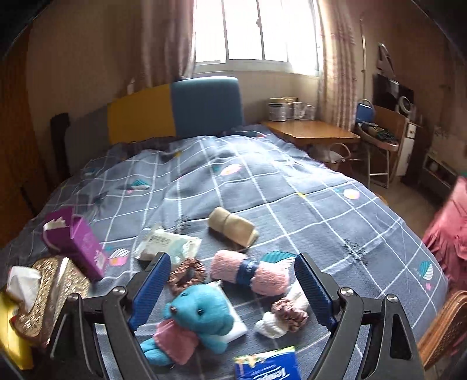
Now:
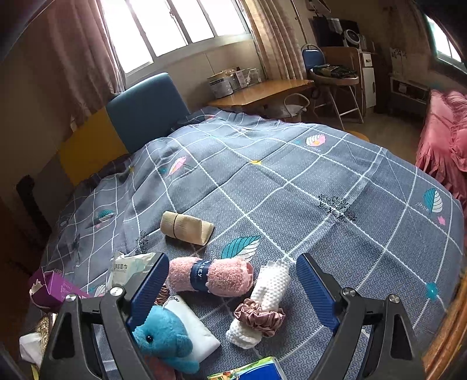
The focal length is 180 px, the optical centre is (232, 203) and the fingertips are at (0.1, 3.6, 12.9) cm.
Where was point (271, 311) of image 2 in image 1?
[302, 310]
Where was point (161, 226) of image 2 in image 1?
[210, 218]
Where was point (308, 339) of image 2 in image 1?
[317, 342]
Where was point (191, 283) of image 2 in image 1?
[237, 274]
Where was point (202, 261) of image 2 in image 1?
[249, 260]
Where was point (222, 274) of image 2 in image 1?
[269, 274]
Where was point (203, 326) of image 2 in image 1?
[236, 313]
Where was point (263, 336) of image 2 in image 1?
[288, 330]
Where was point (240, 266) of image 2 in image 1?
[284, 272]
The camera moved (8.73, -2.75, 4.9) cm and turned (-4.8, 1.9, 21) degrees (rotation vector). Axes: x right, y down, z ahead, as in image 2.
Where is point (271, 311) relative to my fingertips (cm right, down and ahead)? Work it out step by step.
Match in image 1: (302, 310)
Lens distortion: too large to triangulate
Estimated depth ≈ 15.8 cm
Right of the camera ≈ 4.0 cm
Down from the camera ≈ 11.1 cm
Offset = (right, down, depth) - fingertips = (4.0, 11.1, 15.8) - (0.1, 3.6, 12.9) = (3.9, 7.5, 2.9) cm
Between the fingers? no
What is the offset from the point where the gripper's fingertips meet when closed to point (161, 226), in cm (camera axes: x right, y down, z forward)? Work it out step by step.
Match in image 1: (210, 218)
Lens distortion: too large to triangulate
Estimated depth ≈ 32.8 cm
Right of the camera ≈ -13.8 cm
Down from the camera ≈ 4.5 cm
Offset = (right, down, depth) - fingertips = (-13.8, 4.5, 32.8) - (0.1, 3.6, 12.9) = (-13.9, 0.9, 19.9) cm
Between the fingers? no
